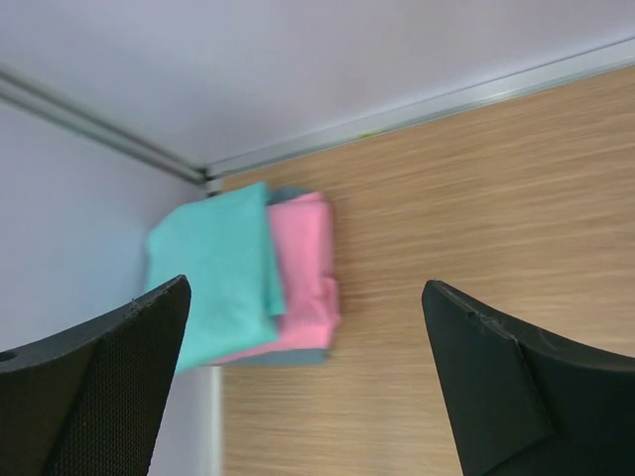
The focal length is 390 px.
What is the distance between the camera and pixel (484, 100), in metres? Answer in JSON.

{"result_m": 0.469}

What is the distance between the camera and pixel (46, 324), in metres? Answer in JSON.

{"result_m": 0.434}

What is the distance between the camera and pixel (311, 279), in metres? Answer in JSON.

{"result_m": 0.465}

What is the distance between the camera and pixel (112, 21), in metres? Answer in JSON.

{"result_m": 0.356}

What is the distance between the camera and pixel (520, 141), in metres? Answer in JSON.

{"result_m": 0.441}

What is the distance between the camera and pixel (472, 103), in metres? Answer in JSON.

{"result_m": 0.474}

